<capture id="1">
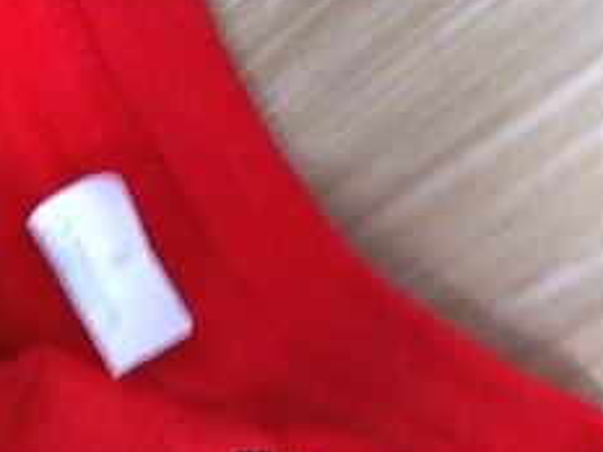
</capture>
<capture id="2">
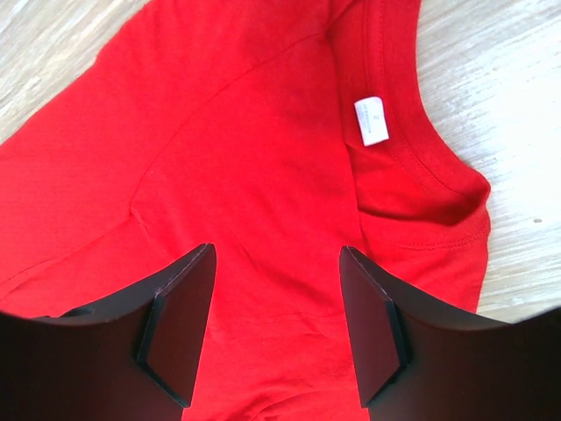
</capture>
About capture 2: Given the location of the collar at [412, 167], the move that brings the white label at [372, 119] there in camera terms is 3 centimeters right, 3 centimeters down and 1 centimeter forward.
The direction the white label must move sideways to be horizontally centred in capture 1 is right.
